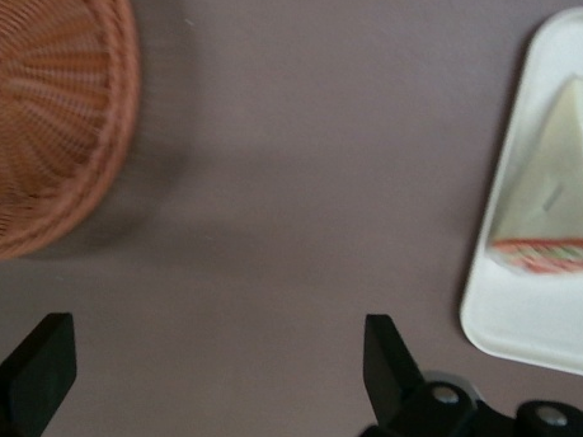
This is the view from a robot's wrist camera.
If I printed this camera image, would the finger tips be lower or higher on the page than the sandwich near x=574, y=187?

lower

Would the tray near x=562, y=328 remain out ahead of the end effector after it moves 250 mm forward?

no

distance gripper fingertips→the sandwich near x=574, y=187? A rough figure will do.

approximately 262 mm

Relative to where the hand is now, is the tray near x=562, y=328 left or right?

right

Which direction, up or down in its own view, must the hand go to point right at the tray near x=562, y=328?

down

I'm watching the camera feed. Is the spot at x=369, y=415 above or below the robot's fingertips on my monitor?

below

